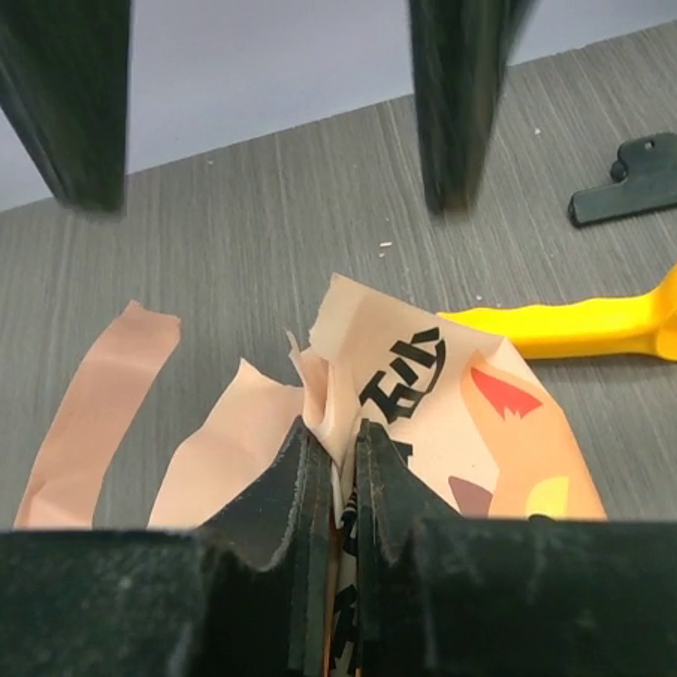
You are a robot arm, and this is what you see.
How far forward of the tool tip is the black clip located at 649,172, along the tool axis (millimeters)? 223 mm
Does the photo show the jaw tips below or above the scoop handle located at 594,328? Below
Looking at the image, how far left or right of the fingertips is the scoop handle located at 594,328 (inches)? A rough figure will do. 5 in right
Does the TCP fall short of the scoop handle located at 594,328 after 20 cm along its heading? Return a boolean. False
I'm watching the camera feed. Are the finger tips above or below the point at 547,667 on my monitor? Above
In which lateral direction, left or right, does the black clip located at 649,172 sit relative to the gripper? Right
